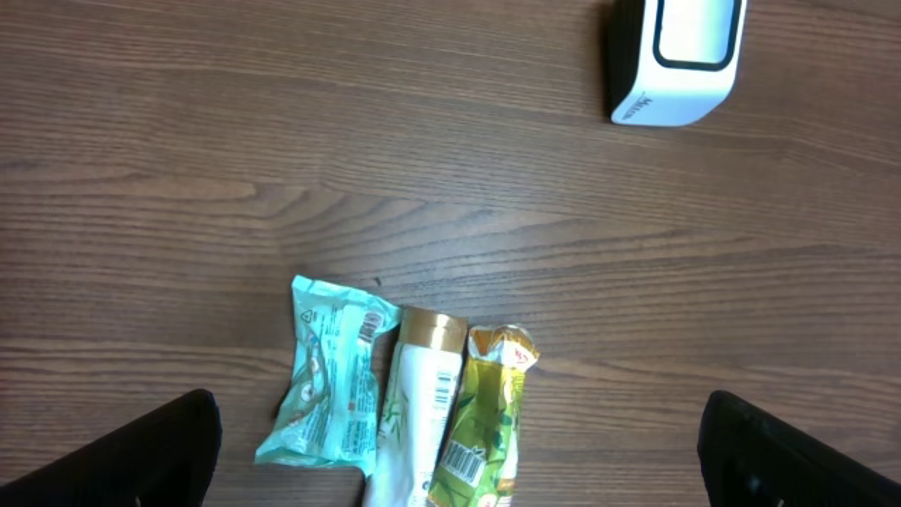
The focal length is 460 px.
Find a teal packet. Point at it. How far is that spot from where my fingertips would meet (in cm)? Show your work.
Where the fingertips would meet: at (448, 416), depth ≈ 9.5 cm
Teal packet: at (324, 431), depth ≈ 30.4 cm
Ahead = object depth - fingertip depth = 30.4 - 9.5 = 20.9 cm
Right of the fingertips ≈ -8.5 cm
Down from the fingertips ≈ 8.4 cm
Total distance = √(ahead² + right² + down²) = √(20.9² + (-8.5)² + 8.4²) = 24.1 cm
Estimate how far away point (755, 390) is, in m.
0.410
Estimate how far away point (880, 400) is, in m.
0.435
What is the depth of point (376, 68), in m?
0.372
